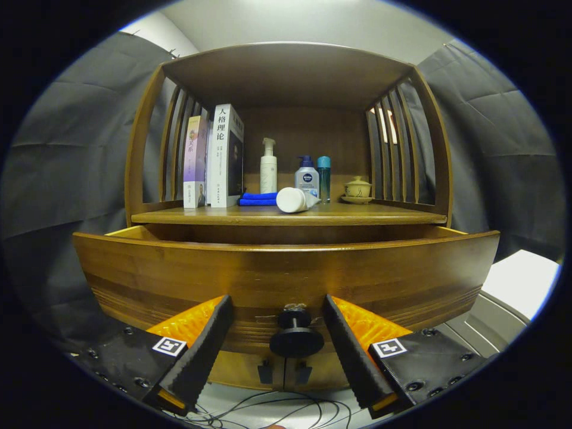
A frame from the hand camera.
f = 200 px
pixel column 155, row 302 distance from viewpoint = 15 centimeters
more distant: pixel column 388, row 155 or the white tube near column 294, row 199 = Pixel column 388, row 155
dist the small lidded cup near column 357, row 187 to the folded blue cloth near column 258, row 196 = 25 centimeters
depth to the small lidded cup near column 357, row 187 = 48 centimeters
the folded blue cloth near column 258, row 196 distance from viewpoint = 43 centimeters
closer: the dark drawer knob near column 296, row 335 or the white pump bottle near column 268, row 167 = The dark drawer knob
